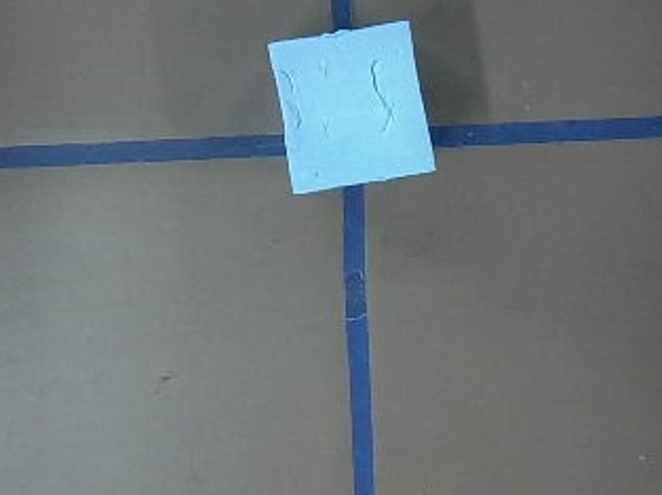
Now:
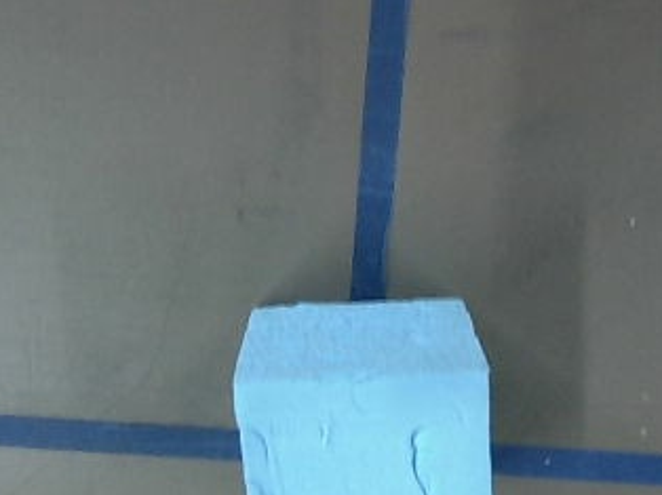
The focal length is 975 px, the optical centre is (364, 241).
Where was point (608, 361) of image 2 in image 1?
[497, 62]
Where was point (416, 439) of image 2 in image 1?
[374, 67]
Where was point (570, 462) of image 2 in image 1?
[484, 133]
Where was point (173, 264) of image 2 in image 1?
[225, 30]
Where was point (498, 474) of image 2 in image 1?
[441, 147]
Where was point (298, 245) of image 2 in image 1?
[298, 9]
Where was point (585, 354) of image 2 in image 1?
[482, 60]
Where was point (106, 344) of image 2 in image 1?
[188, 86]
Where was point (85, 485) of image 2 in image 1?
[183, 183]
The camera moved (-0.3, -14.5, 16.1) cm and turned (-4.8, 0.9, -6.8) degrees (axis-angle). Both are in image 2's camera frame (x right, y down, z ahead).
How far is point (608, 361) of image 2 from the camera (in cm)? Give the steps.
Same point in image 1: (497, 62)
Lens distortion: small
Without the rotation = (497, 62) rotated by (4.8, -0.9, 6.8) degrees = (509, -7)
Parallax in y = -7 - 361 = -368 px
Pixels from centre = -7 - 241 = -248 px
Depth = (focal length * move down - pixels from centre * move ahead) / parallax = (975 * (-14.5) - (-248) * 16.1) / (-368) = (-14137.5 - (-3992.8)) / (-368) = -10144.7 / (-368) = 27.6 cm
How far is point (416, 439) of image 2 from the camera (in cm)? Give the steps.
Same point in image 1: (374, 67)
Lens distortion: small
Without the rotation = (374, 67) rotated by (4.8, -0.9, 6.8) degrees = (385, -17)
Parallax in y = -17 - 439 = -456 px
Pixels from centre = -17 - 241 = -258 px
Depth = (focal length * move down - pixels from centre * move ahead) / parallax = (975 * (-14.5) - (-258) * 16.1) / (-456) = (-14137.5 - (-4153.8)) / (-456) = -9983.7 / (-456) = 21.9 cm
